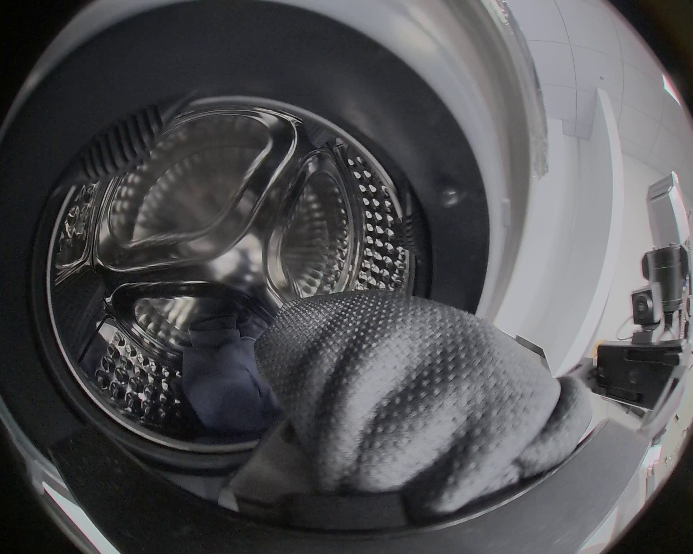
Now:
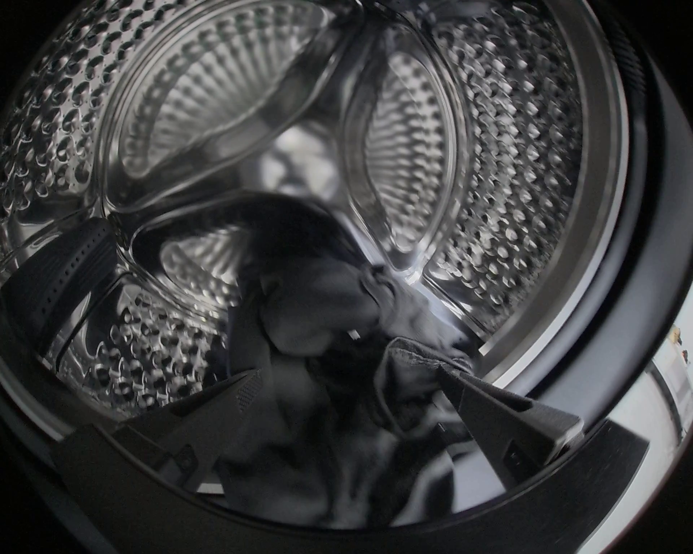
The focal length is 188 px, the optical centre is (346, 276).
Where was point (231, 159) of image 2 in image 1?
[194, 256]
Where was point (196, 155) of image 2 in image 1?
[170, 247]
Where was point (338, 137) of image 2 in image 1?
[264, 248]
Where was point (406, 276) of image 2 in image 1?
hidden
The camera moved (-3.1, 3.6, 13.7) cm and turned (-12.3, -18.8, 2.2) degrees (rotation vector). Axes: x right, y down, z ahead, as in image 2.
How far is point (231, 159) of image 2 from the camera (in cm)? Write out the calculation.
In image 1: (194, 256)
Lens distortion: too large to triangulate
Depth by eye ≈ 15.1 cm
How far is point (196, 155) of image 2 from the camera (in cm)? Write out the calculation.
In image 1: (170, 247)
Lens distortion: too large to triangulate
Depth by eye ≈ 14.0 cm
